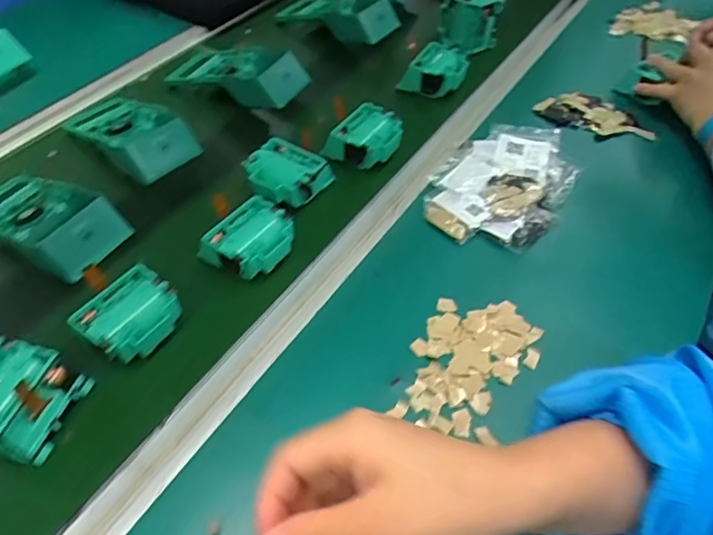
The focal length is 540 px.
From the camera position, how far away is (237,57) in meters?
0.737

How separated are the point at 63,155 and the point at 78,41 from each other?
0.300 m

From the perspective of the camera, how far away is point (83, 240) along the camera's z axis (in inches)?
19.72

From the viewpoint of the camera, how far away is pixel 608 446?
0.305 m

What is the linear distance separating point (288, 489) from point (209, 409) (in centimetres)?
18.4

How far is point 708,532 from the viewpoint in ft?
0.926

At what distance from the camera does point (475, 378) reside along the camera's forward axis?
459 millimetres

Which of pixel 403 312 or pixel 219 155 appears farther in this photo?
pixel 219 155

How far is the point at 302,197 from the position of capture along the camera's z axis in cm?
57.4

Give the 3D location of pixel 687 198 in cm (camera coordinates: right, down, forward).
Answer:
(37.5, -7.8, 60.7)

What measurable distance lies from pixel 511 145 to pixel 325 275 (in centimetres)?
27.1

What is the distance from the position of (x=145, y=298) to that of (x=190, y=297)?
0.115 metres

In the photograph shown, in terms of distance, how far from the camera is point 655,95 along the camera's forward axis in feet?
2.291

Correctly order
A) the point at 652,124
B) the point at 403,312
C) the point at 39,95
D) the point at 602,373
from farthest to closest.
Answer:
the point at 39,95
the point at 652,124
the point at 403,312
the point at 602,373

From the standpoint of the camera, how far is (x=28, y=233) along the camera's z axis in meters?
0.538

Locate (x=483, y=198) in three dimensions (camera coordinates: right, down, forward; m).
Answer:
(0.137, -0.074, 0.576)

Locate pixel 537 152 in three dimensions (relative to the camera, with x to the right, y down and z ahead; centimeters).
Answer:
(21.2, -13.5, 62.8)

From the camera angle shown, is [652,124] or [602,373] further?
[652,124]

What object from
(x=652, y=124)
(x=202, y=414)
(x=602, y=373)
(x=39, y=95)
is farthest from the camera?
(x=39, y=95)

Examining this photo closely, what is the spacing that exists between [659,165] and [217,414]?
1.859 feet

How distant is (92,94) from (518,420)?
619mm

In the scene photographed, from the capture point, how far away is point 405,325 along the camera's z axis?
54.7 centimetres

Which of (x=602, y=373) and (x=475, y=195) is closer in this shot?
(x=602, y=373)
